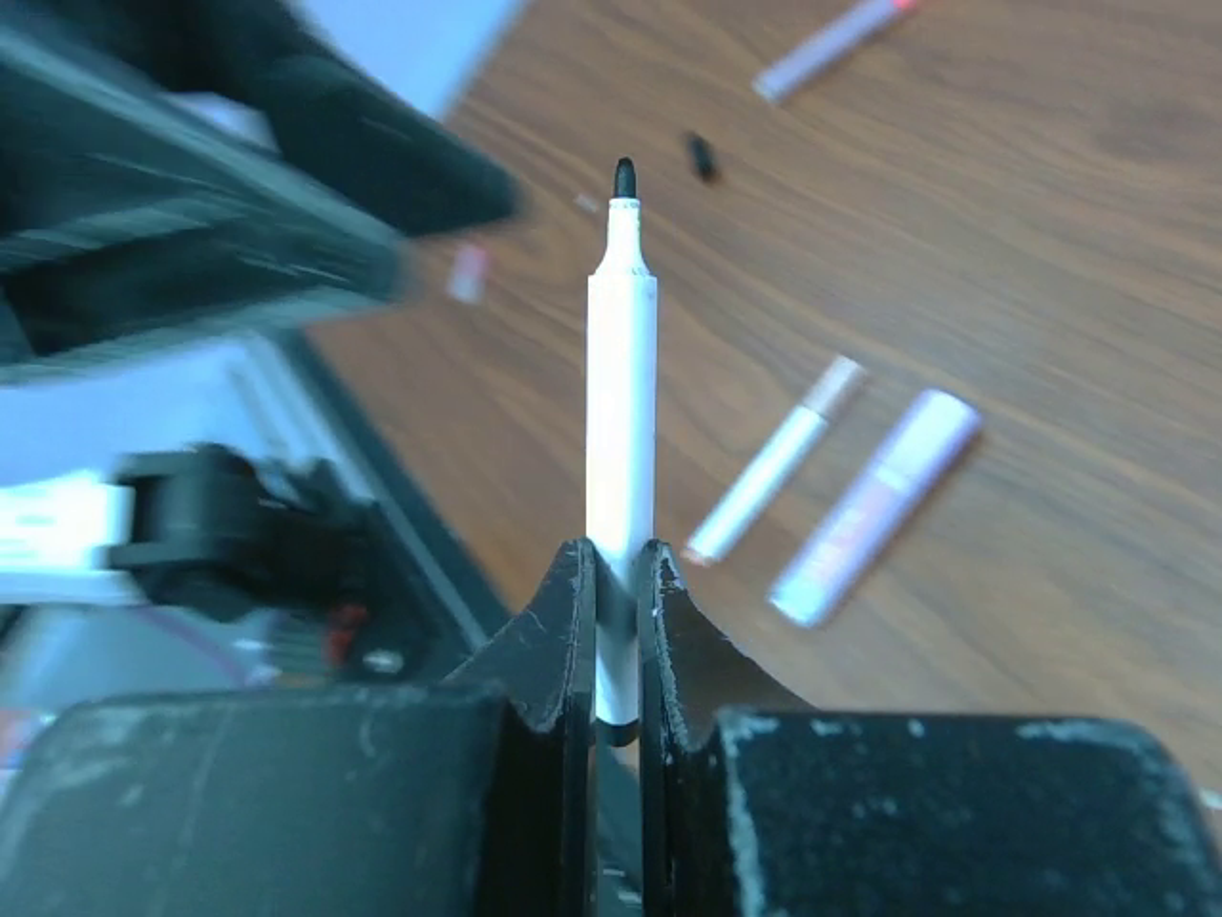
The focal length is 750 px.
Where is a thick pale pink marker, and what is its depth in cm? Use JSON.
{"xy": [940, 425], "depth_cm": 31.6}
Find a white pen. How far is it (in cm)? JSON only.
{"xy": [799, 430], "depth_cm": 36.5}
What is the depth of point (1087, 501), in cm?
29.3
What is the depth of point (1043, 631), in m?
0.288
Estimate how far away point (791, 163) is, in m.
0.418
